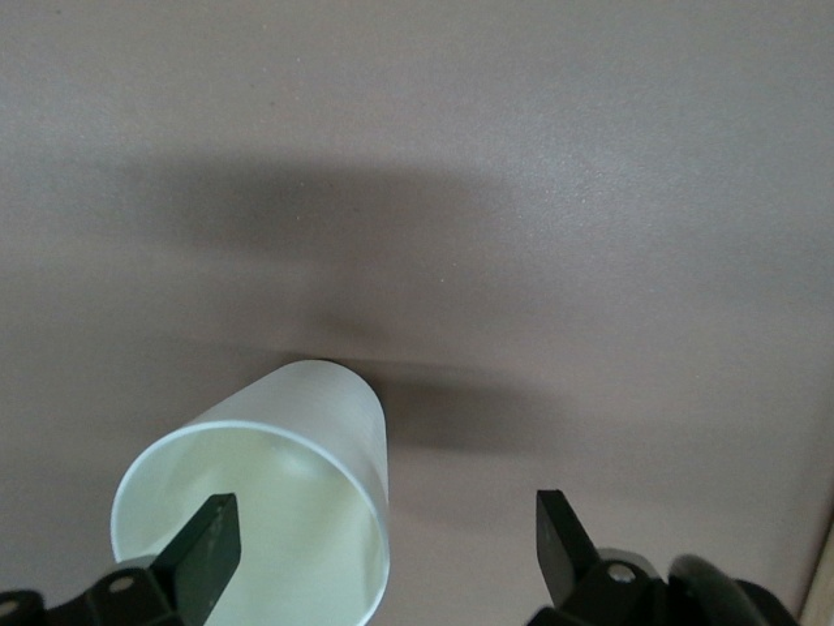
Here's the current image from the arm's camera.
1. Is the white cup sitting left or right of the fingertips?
left
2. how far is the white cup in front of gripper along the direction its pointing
2.4 centimeters
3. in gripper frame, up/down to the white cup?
down 1.7 centimeters
